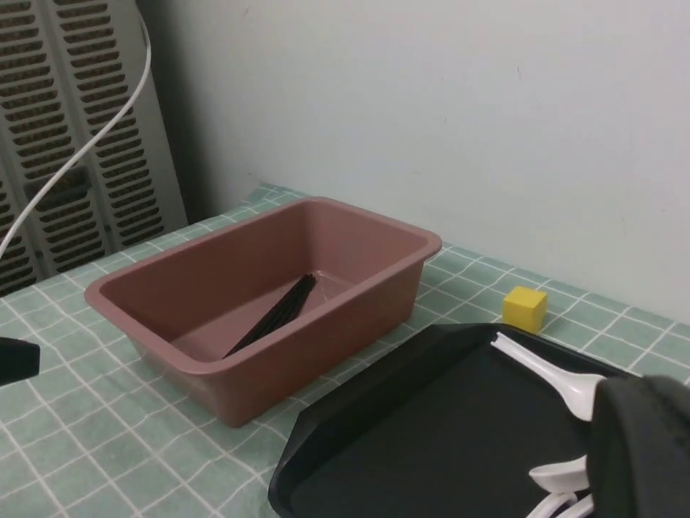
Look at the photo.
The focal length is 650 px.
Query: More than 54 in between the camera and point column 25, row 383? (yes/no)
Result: No
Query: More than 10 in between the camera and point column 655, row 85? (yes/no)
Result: Yes
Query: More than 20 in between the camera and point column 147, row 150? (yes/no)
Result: Yes
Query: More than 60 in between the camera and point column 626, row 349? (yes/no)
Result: No
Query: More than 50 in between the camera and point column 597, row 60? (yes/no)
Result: No
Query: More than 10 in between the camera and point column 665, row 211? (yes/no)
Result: Yes
